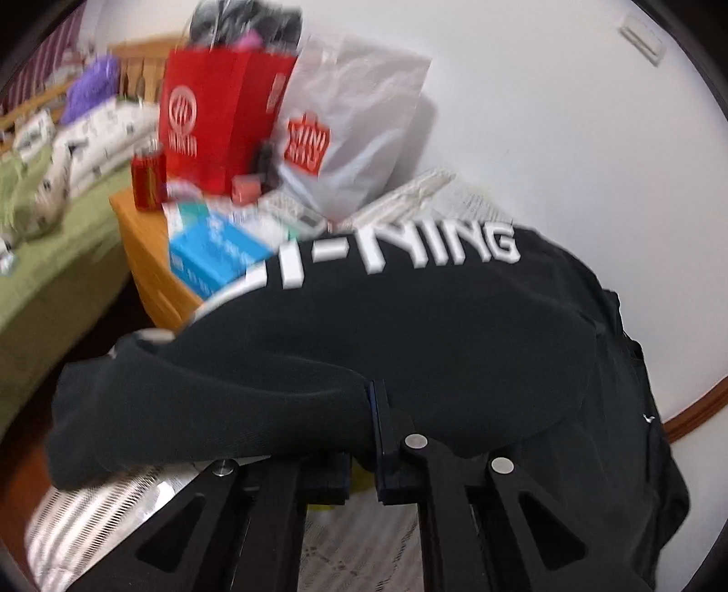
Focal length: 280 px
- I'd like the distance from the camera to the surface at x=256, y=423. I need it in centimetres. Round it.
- 7 cm
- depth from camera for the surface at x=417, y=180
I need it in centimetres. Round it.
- 34 cm
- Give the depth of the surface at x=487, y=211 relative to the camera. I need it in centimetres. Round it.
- 38 cm
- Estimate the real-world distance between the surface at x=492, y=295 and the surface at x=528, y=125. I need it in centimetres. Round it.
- 33 cm
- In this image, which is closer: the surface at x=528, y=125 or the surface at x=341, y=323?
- the surface at x=341, y=323
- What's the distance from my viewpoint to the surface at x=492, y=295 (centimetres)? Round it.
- 21 cm
